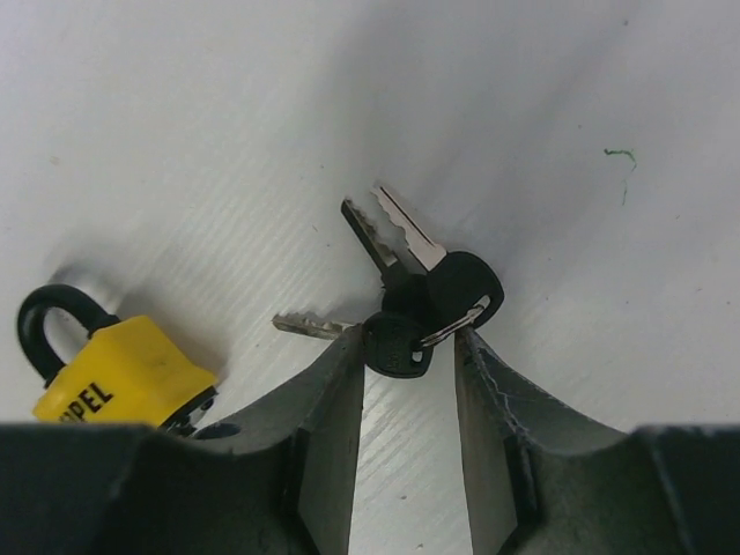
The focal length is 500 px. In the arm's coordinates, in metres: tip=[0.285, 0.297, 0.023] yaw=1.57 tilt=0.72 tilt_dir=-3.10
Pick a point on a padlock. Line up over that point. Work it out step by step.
Padlock: at (132, 380)
Spot straight below the gripper: (409, 328)
Offset right in the image ~ -0.081 m
Offset up in the image ~ -0.012 m
Image right, in the arm's axes = (cos(yaw), sin(yaw)) = (cos(1.57), sin(1.57)) = (0.001, 1.000)
Image up, in the arm's axes = (-sin(yaw), cos(yaw)) = (-1.000, 0.001)
Move = offset right * image right + offset up * image up = -0.081 * (0.001, 1.000) + (-0.012) * (-1.000, 0.001) = (0.012, -0.081) m
Goal = tip + move = (0.285, 0.297) + (0.012, -0.081) = (0.297, 0.216) m
Length of the move = sqrt(0.012**2 + (-0.081)**2) = 0.082 m
Lined up to begin with (within 0.02 m)? 0.082 >= 0.02, so no
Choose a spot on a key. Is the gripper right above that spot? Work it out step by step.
Key: at (465, 288)
Spot straight below the gripper: (409, 328)
Offset right in the image ~ 0.018 m
Offset up in the image ~ 0.013 m
Image right, in the arm's axes = (cos(yaw), sin(yaw)) = (cos(1.57), sin(1.57)) = (0.001, 1.000)
Image up, in the arm's axes = (-sin(yaw), cos(yaw)) = (-1.000, 0.001)
Move = offset right * image right + offset up * image up = 0.018 * (0.001, 1.000) + 0.013 * (-1.000, 0.001) = (-0.013, 0.018) m
Goal = tip + move = (0.285, 0.297) + (-0.013, 0.018) = (0.272, 0.315) m
Length of the move = sqrt((-0.013)**2 + 0.018**2) = 0.022 m
Lined up (within 0.02 m)? 0.022 >= 0.02, so no
